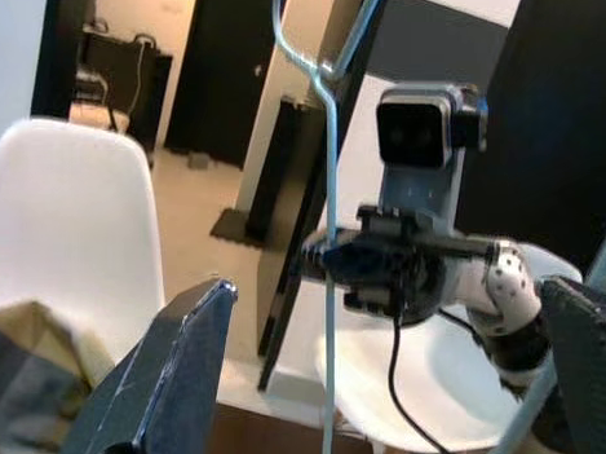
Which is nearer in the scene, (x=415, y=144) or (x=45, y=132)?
(x=415, y=144)

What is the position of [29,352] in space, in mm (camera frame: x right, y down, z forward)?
(-196, 90, 402)

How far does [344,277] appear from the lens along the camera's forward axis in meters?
0.26

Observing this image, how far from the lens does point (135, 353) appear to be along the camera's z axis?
83 mm

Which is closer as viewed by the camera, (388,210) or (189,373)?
(189,373)

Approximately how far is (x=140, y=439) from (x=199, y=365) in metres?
0.02

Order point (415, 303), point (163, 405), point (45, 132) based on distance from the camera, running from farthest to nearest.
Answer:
point (45, 132) → point (415, 303) → point (163, 405)

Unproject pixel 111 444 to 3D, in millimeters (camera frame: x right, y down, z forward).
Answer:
(-24, 27, 69)

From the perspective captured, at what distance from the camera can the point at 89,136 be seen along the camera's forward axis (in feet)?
3.48

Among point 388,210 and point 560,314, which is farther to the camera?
point 388,210

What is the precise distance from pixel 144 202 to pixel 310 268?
0.90 m

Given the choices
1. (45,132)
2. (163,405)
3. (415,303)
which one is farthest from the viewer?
(45,132)

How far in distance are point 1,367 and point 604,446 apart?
0.40m

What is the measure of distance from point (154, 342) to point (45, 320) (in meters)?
0.37

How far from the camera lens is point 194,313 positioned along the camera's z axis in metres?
0.09

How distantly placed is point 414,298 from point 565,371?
0.18 metres

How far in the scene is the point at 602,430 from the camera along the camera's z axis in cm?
8.1

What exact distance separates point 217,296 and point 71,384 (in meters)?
0.35

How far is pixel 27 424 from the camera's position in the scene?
0.38 metres

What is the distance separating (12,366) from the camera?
1.273 ft

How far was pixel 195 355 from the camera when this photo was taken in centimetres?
8.9

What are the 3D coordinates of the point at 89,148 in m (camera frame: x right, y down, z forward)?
(-0.411, -0.154, 1.059)

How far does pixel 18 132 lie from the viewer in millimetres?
1008
